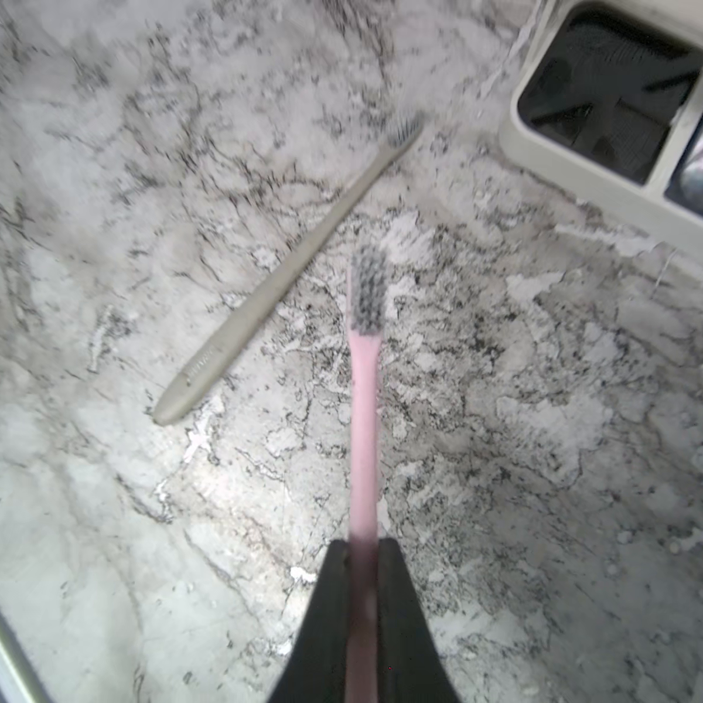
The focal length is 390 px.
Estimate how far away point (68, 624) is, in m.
0.169
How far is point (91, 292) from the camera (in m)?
0.199
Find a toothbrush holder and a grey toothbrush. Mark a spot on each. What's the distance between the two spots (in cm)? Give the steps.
Toothbrush holder: pixel (576, 168), depth: about 17.6 cm
Grey toothbrush: pixel (280, 279), depth: about 18.7 cm
Offset across the image: about 14.2 cm
Depth offset = 18.7 - 17.6 = 1.1 cm
Straight-line distance = sqrt(offset across the image^2 + depth offset^2) = sqrt(14.2^2 + 1.1^2) = 14.2 cm
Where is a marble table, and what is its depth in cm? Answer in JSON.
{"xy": [608, 455], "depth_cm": 16.8}
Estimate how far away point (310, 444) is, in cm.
17.7
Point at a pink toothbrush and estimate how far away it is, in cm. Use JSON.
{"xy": [365, 396], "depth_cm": 9.3}
